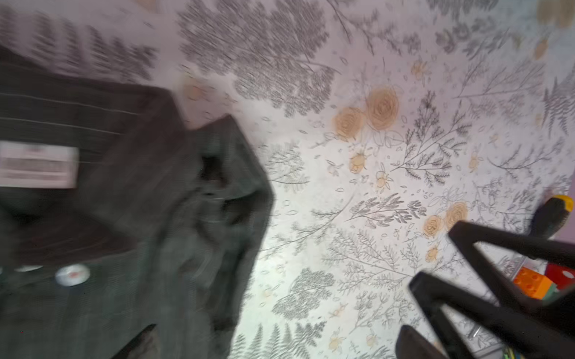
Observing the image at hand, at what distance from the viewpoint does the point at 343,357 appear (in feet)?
0.984

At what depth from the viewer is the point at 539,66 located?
0.311m

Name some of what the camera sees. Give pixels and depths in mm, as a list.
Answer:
- white neck label (29, 164): 126 mm

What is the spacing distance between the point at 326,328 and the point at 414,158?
207 mm

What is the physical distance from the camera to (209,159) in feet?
0.610

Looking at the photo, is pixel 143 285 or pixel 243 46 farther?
pixel 243 46

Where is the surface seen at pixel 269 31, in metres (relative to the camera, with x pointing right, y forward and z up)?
(-0.014, 0.198, 0.107)

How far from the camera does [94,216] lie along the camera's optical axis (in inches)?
5.41

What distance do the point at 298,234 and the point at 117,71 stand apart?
0.190 metres

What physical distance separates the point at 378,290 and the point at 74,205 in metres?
0.305

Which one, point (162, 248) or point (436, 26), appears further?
point (436, 26)

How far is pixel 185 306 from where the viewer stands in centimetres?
18.9

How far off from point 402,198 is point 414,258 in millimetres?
82

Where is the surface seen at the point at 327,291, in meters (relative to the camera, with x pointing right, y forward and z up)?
(0.044, 0.270, -0.118)

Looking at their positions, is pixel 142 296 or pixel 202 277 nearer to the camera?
pixel 142 296

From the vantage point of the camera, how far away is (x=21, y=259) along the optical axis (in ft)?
0.399

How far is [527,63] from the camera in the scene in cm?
30.3

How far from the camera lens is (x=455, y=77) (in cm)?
27.1
